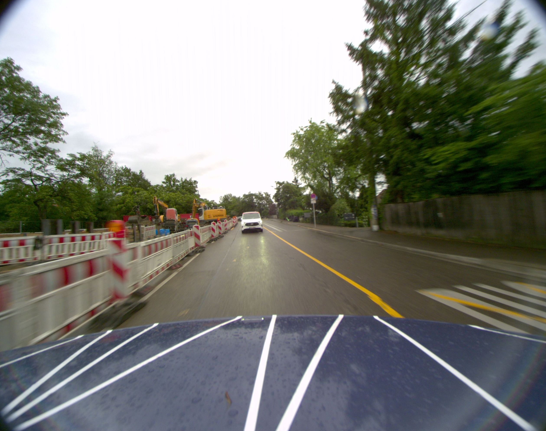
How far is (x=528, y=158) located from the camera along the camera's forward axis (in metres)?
4.94

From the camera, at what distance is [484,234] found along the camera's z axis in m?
6.72

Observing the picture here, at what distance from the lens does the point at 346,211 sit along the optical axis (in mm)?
18380

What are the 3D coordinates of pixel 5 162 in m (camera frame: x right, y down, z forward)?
(-27.67, -5.41, 20.77)

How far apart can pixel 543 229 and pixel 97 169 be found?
34.2 metres

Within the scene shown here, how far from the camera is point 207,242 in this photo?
12.2 metres

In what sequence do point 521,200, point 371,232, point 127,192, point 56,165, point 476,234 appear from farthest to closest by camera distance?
point 127,192, point 56,165, point 371,232, point 476,234, point 521,200

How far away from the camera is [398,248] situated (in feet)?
25.0

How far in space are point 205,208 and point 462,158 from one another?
26.7 metres

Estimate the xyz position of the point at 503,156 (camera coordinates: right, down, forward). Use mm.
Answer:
(6607, -1685, 5567)

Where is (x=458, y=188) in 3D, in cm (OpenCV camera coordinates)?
(647, -93, 681)

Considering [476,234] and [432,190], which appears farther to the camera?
[432,190]

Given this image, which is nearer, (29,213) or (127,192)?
(29,213)

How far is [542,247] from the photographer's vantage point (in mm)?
5378

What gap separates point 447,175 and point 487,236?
8.01 feet

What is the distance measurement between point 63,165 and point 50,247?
20059 millimetres

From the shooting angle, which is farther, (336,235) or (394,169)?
(336,235)

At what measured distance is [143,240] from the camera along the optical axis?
15.8 metres

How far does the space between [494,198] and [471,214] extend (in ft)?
2.87

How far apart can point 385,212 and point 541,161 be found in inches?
265

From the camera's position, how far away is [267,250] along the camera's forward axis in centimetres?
929

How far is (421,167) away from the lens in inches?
290

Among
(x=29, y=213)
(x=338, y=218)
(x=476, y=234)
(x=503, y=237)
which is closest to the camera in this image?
(x=503, y=237)
